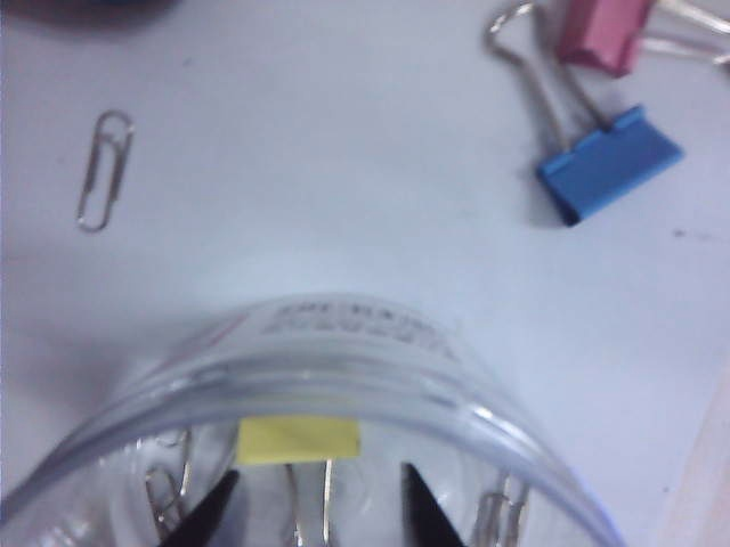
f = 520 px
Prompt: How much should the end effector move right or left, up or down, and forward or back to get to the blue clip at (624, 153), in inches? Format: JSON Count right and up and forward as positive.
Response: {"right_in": 2.5, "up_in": 1.9, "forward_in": 1.9}

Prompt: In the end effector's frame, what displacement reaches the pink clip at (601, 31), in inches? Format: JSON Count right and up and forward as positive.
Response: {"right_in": 2.2, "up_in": 2.8, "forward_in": 2.1}

